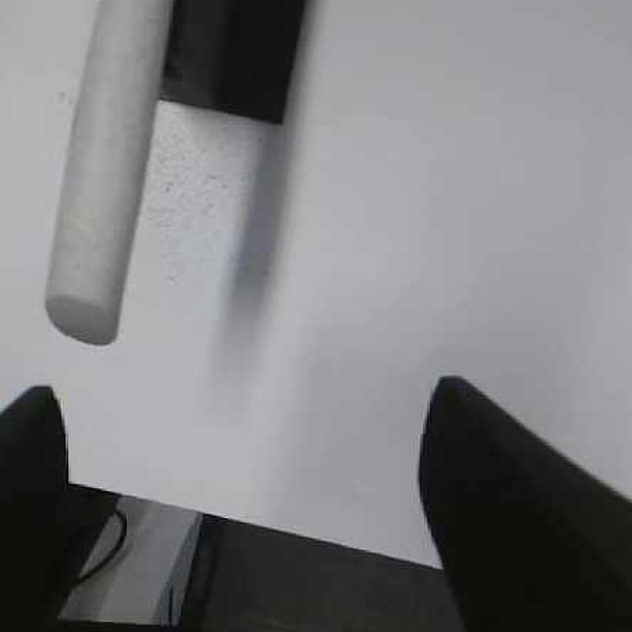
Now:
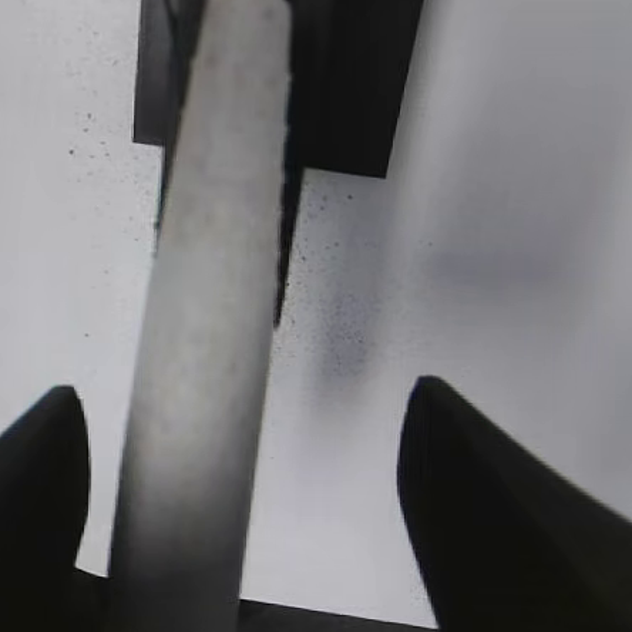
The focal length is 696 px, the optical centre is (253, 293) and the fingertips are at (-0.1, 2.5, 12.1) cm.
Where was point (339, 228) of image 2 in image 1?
[251, 164]
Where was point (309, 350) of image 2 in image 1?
[225, 262]
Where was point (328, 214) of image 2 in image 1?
[243, 152]
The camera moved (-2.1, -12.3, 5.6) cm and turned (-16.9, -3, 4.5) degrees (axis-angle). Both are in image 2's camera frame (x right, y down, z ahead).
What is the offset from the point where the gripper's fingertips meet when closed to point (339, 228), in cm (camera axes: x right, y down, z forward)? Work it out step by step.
In image 1: (251, 164)
Lens distortion: small
Corrected for the turn = (251, 164) rotated by (16.9, 3, -4.5) degrees = (270, -69)
Shift in y = -69 - 228 = -297 px
Pixels from centre = -69 - 293 = -362 px
Depth = (focal length × move down - pixels from centre × move ahead) / shift = (696 × (-12.3) - (-362) × 5.6) / (-297) = (-8560.8 - (-2027.2)) / (-297) = -6533.6 / (-297) = 22.0 cm
Right of the camera = (x - centre x) × depth / focal length = (339 - 253) × 22.0 / 696 = 2.7 cm
Down from the camera = (y - centre y) × depth / focal length = (228 - 293) × 22.0 / 696 = -2.1 cm
From the fingertips = (right, down, depth) - fingertips = (2.7, -2.1, 22.0) - (-0.1, 2.5, 12.1) = (2.8, -4.6, 9.9) cm
Would closing now pinch that exact spot? no
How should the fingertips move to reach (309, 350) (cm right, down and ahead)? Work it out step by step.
In image 1: (225, 262)
Lens distortion: small
Corrected for the turn = (225, 262) rotated by (16.9, 3, -4.5) degrees = (250, 49)
Shift in y = 49 - 350 = -301 px
Pixels from centre = 49 - 293 = -244 px
Depth = (focal length × move down - pixels from centre × move ahead) / shift = (696 × (-12.3) - (-244) × 5.6) / (-301) = (-8560.8 - (-1366.4)) / (-301) = -7194.4 / (-301) = 23.9 cm
Right of the camera = (x - centre x) × depth / focal length = (309 - 253) × 23.9 / 696 = 1.9 cm
Down from the camera = (y - centre y) × depth / focal length = (350 - 293) × 23.9 / 696 = 2.0 cm
From the fingertips = (right, down, depth) - fingertips = (1.9, 2.0, 23.9) - (-0.1, 2.5, 12.1) = (2.0, -0.5, 11.8) cm
Would closing now pinch that exact spot? no
